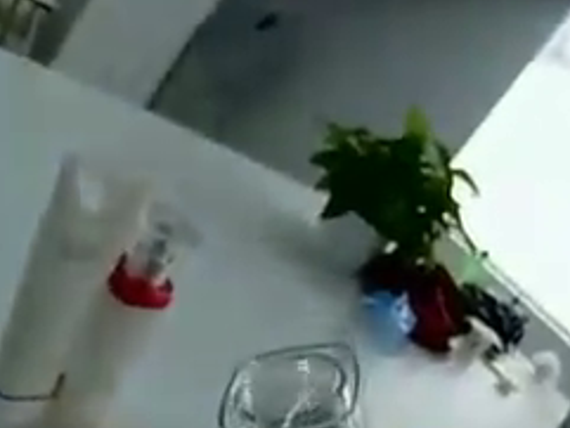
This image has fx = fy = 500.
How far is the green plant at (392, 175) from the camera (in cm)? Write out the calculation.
True size: about 32.3 cm
Edge pixels: (325, 139), (456, 209)
Apparent size = sqrt((456 - 325)^2 + (209 - 139)^2) = 149 px
Depth = focal length * true size / apparent size = 500 * 32.3 / 149 = 108.4 cm
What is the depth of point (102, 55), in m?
2.416
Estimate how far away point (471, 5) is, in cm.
239.7
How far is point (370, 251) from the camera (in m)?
1.049
